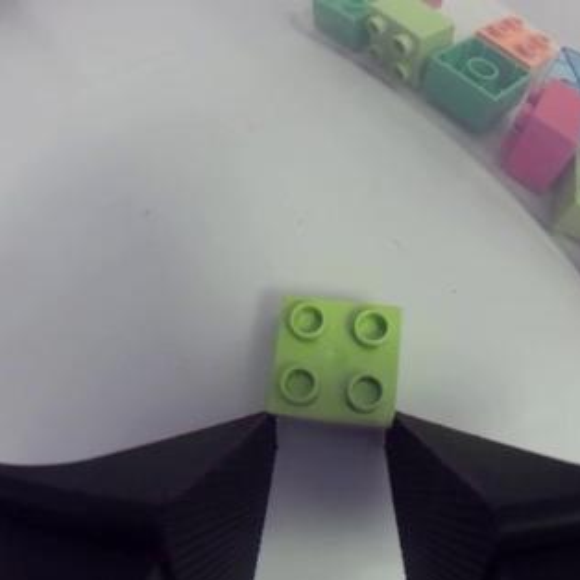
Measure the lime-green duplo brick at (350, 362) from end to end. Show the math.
Physical size ≈ 2.9 cm
Opposite edges: (276, 355), (397, 367)
Size in the image = √((397 - 276)² + (367 - 355)²) = 122 px
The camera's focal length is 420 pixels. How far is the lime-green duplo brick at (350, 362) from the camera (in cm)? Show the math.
Distance from the camera = focal length × physical size / size in the image = 420 × 2.9 / 122 = 10.0 cm
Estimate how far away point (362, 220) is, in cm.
14.1
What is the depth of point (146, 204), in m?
0.141
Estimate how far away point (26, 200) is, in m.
0.141
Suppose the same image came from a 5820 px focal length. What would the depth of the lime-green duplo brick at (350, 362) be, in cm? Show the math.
Distance from the camera = focal length × physical size / size in the image = 5820 × 2.9 / 122 = 138.3 cm
